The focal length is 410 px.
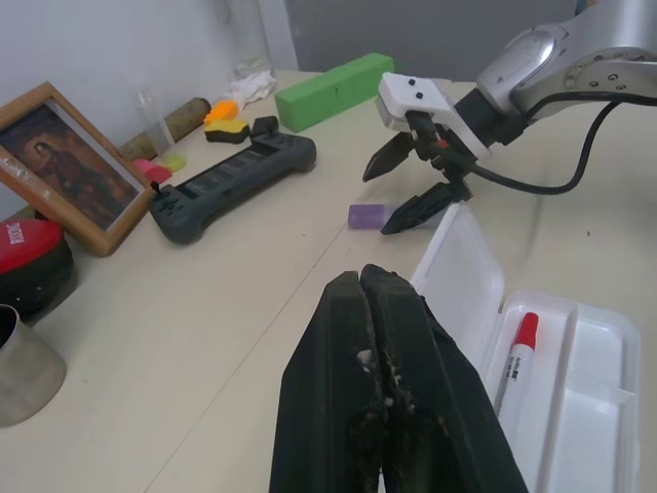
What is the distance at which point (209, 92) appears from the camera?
72.5cm

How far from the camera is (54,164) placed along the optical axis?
0.45 m

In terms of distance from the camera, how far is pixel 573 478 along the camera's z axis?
0.22 meters

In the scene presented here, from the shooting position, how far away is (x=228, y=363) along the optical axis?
1.077 ft

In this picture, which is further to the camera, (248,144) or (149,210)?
(248,144)

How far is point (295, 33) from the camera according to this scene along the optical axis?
899mm

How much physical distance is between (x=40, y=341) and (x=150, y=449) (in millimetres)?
137

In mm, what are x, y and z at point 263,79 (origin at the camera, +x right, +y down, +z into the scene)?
(-116, -304, 727)

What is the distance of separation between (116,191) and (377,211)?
12.61 inches

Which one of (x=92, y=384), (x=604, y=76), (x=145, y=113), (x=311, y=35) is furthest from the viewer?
(x=311, y=35)

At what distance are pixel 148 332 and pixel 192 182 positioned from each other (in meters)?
0.20

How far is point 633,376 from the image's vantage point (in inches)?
10.23

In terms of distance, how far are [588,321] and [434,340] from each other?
287 mm

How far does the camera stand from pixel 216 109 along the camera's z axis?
0.68m

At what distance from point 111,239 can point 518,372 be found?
1.420 feet

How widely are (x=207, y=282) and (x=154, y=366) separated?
0.309ft

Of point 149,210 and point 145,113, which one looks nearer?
point 149,210

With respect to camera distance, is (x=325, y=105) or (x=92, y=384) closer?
(x=92, y=384)

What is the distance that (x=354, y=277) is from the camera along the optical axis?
0.286 feet

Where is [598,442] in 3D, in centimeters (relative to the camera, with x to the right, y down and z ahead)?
(16.0, 11.4, 23.6)

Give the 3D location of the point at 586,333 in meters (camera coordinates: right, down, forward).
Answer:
(0.185, 0.061, 0.286)

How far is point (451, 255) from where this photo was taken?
268 millimetres

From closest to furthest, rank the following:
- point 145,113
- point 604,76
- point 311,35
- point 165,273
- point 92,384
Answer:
point 604,76 → point 92,384 → point 165,273 → point 145,113 → point 311,35
